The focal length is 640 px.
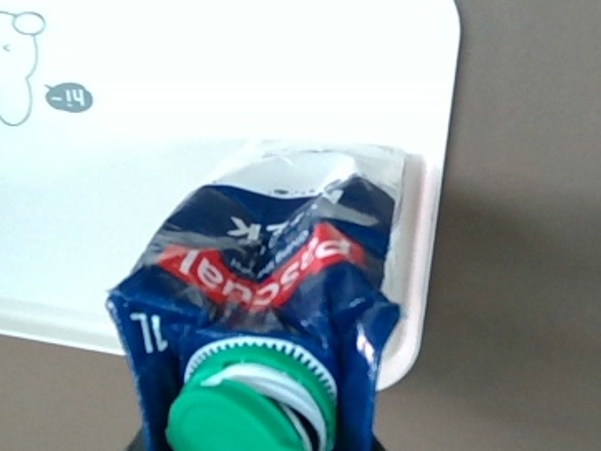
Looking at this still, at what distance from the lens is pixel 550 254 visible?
1.053 feet

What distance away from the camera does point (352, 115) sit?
323 millimetres

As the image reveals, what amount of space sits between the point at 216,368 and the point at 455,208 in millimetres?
234

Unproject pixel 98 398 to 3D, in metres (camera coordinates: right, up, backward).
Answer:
(-0.123, -0.105, -0.396)

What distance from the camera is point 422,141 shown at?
31.7 cm

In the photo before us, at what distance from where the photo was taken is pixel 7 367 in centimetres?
40.4

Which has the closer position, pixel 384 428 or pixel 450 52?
pixel 450 52

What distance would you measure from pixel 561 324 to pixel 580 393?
4.0 centimetres

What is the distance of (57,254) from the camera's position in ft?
1.244

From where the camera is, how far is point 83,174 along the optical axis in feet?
1.193

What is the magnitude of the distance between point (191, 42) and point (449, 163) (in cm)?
14.7

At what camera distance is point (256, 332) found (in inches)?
4.50

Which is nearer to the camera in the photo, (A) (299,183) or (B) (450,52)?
(A) (299,183)

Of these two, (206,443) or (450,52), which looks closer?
(206,443)

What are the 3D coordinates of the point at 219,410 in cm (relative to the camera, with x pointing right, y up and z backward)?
(-1.4, -3.1, -11.0)

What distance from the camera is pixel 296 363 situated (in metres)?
0.112

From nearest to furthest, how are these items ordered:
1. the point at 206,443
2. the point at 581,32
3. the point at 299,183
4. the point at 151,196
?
the point at 206,443, the point at 299,183, the point at 581,32, the point at 151,196

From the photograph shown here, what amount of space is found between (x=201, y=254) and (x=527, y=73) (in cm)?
22.8

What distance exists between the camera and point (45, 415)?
406 millimetres

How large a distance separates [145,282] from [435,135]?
22.4cm

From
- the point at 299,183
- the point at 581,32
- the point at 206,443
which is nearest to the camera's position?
the point at 206,443

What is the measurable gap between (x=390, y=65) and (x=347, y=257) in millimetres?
209

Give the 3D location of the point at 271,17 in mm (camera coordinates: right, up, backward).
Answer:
(-15, 105, -321)
